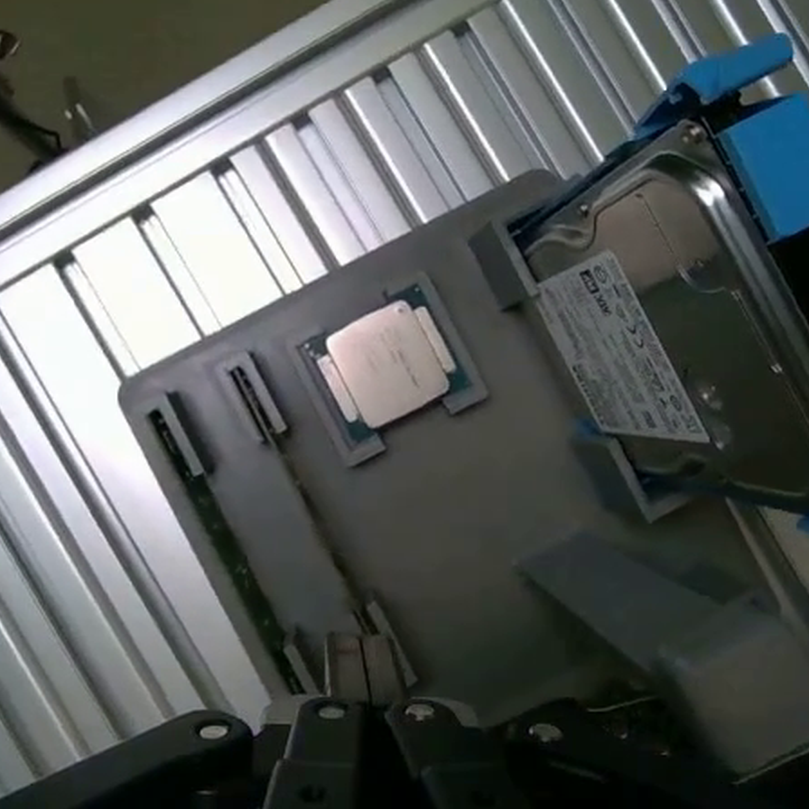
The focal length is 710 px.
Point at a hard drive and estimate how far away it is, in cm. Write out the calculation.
Pixel: (667, 371)
Edge pixels: (601, 178), (763, 499)
Apparent size = sqrt((763 - 601)^2 + (499 - 178)^2) = 360 px
True size: about 9.6 cm
Depth = focal length * true size / apparent size = 710 * 9.6 / 360 = 18.9 cm
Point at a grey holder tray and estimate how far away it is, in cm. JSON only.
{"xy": [450, 524], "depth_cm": 29.6}
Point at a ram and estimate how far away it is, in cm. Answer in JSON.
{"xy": [239, 580], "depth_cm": 27.5}
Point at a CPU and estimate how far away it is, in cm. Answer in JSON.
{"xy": [387, 360], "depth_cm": 28.4}
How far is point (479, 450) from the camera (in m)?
0.30
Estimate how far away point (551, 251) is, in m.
0.24
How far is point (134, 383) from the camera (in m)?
0.30
